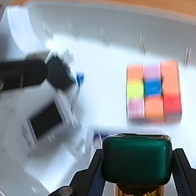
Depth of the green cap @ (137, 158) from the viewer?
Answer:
I'd say 0.091 m.
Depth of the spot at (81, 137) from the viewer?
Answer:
I'd say 0.245 m.
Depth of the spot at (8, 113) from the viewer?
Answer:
I'd say 0.297 m.
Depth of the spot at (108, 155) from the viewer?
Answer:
I'd say 0.096 m.
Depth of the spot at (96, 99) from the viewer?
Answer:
I'd say 0.253 m.
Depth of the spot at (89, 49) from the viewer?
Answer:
I'd say 0.283 m.
